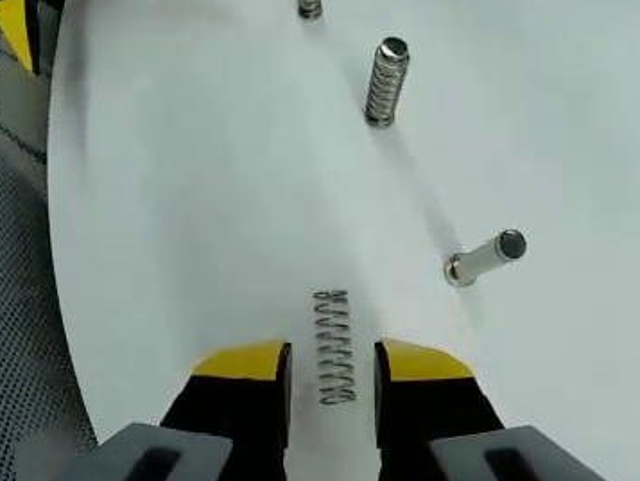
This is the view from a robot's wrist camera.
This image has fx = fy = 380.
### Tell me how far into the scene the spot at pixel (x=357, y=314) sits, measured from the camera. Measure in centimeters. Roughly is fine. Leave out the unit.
17

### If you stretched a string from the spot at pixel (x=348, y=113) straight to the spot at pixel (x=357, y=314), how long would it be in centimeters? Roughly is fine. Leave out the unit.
10

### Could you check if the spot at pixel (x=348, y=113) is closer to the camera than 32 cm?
Yes.

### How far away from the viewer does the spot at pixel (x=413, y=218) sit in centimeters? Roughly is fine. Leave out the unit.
18

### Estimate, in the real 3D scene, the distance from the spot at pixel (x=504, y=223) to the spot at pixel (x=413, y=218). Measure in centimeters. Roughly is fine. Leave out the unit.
5

